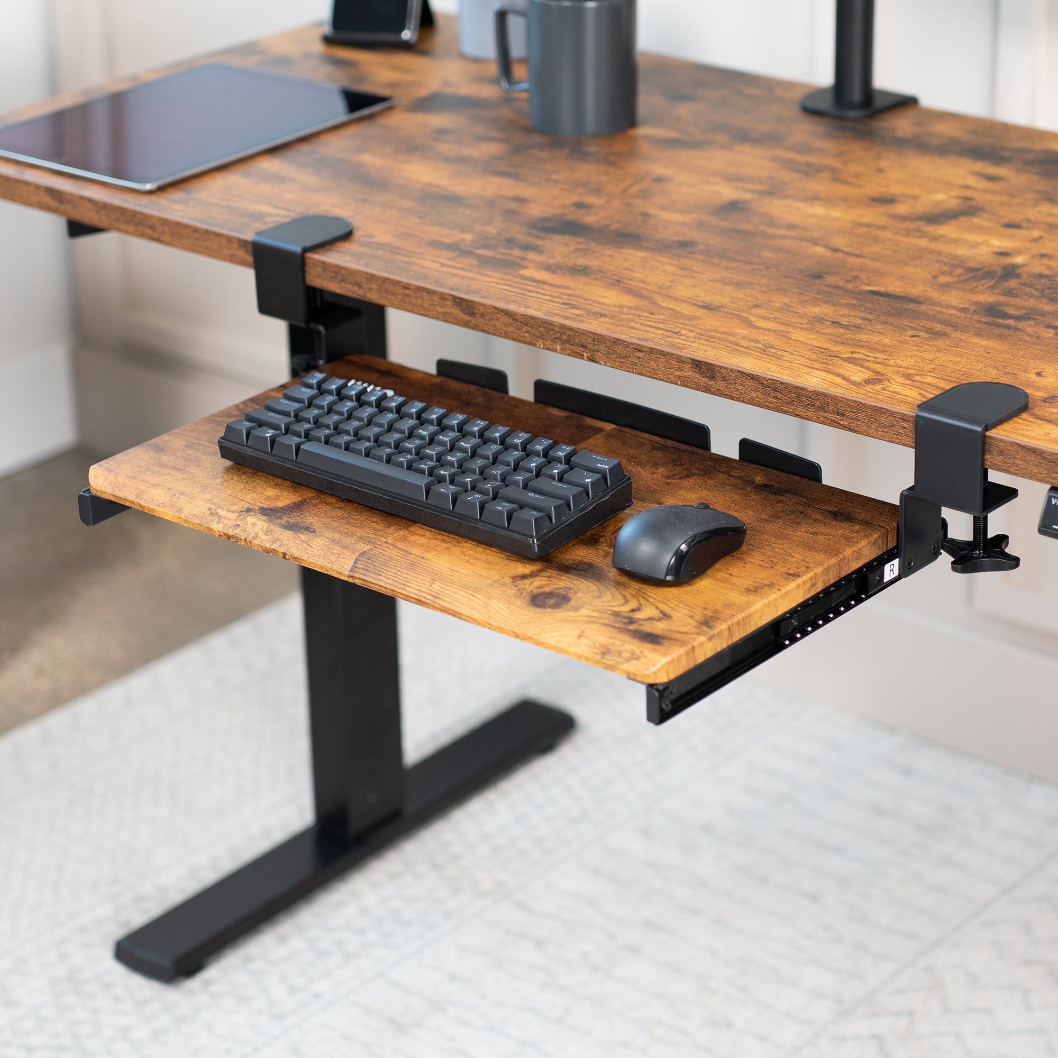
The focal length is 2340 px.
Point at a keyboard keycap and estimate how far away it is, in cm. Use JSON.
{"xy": [365, 471], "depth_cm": 170.8}
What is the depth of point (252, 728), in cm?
267.0
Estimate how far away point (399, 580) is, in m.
1.626
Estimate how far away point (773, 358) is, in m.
1.660
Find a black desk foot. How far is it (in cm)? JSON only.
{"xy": [331, 847], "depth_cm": 236.9}
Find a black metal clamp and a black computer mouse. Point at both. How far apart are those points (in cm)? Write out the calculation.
Black metal clamp: pixel (956, 479), depth ≈ 157.0 cm
Black computer mouse: pixel (676, 541), depth ≈ 158.6 cm
Gap in the image plane ≈ 19.1 cm
Depth gap = 158.6 - 157.0 = 1.6 cm
Straight-line distance = √(gap in the image plane² + depth gap²) = √(19.1² + 1.6²) = 19.2 cm
